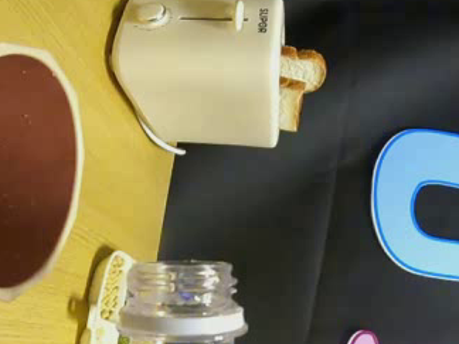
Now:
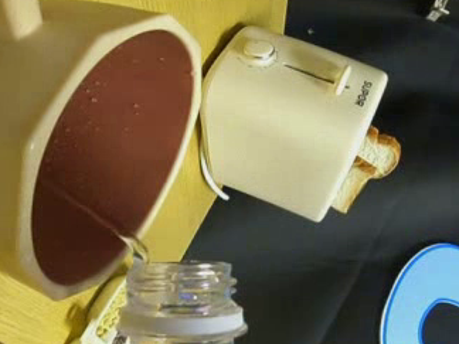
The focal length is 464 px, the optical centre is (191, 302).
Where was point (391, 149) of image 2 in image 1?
[315, 61]
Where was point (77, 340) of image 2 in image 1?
[86, 329]
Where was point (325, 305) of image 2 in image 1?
[314, 223]
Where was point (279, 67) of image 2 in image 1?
[176, 22]
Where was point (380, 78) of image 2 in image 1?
[274, 2]
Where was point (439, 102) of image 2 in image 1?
[353, 3]
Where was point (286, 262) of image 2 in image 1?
[264, 191]
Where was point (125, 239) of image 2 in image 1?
[61, 232]
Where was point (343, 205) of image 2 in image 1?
[291, 125]
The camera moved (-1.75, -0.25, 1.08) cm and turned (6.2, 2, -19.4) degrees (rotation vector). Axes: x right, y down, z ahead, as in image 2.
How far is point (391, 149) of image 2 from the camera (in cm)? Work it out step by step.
In image 1: (315, 61)
Lens distortion: too large to triangulate
Estimated depth ≈ 47.0 cm
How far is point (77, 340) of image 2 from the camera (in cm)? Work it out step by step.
In image 1: (86, 329)
Lens distortion: too large to triangulate
Estimated depth ≈ 36.7 cm
